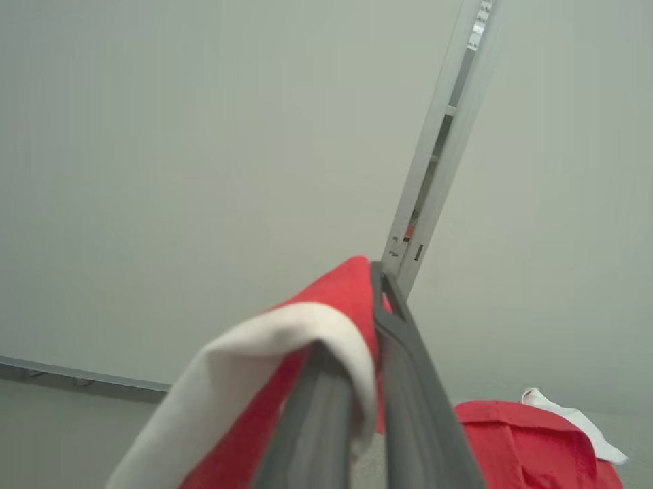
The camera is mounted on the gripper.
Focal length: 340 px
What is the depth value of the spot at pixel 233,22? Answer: 557 millimetres.
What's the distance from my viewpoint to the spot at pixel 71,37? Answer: 562 millimetres.
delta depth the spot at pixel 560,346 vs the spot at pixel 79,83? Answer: 172 millimetres.
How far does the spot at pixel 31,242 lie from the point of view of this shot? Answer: 659 millimetres.
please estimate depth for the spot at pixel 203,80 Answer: 583 millimetres.
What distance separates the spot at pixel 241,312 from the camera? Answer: 708 millimetres.
